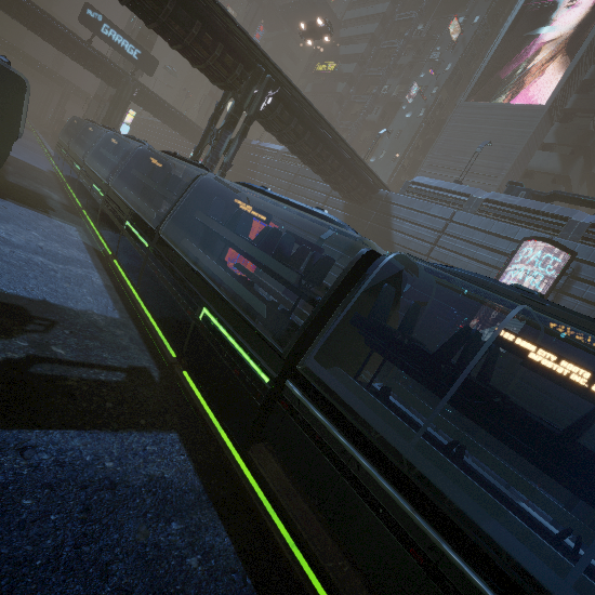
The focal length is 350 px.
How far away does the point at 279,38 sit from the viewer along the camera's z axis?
73651mm

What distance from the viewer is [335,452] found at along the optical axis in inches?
212

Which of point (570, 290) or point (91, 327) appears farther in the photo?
point (570, 290)

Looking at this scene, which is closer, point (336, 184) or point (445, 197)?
point (445, 197)

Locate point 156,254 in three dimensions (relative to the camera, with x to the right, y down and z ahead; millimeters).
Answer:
(-4902, -1472, 11923)

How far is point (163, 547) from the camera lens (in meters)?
5.43

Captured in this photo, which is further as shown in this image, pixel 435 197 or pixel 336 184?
pixel 336 184

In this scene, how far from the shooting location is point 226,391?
7660mm

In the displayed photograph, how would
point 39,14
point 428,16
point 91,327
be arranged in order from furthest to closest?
1. point 428,16
2. point 39,14
3. point 91,327

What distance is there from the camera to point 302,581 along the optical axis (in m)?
6.00

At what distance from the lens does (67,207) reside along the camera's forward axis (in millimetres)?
23826

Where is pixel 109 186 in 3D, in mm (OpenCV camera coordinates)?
(-9717, -5718, 17798)

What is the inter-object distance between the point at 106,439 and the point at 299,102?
70.3 feet

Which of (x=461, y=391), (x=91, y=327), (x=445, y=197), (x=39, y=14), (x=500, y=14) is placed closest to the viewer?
(x=461, y=391)

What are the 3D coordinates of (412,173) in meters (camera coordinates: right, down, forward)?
(14.48, -15.58, 44.21)

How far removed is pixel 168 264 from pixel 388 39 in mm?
57667

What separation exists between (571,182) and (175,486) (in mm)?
41918

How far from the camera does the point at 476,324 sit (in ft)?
69.1

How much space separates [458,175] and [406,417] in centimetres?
3615

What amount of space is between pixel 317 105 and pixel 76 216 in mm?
43025

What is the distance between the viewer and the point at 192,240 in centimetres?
1283

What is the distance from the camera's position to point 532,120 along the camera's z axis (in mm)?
33473

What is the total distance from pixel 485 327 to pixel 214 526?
63.3 ft
